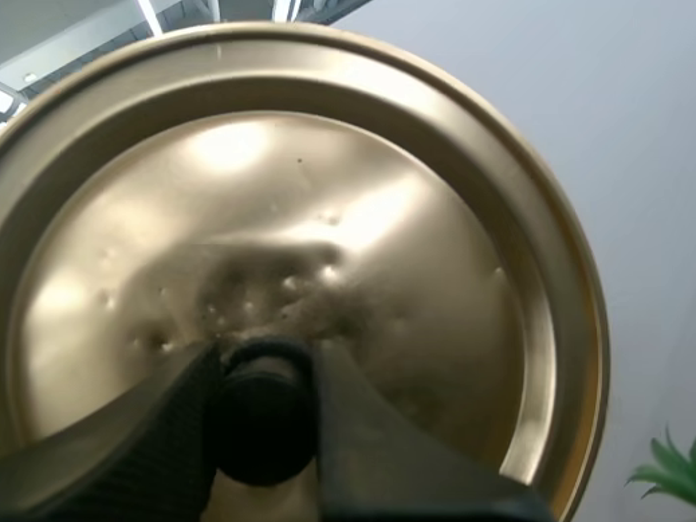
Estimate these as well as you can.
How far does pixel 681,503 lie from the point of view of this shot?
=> 54.8 cm
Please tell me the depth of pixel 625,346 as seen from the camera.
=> 51.6 cm
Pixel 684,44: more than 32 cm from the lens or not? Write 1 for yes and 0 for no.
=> 1
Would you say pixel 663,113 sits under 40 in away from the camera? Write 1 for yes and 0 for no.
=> 1
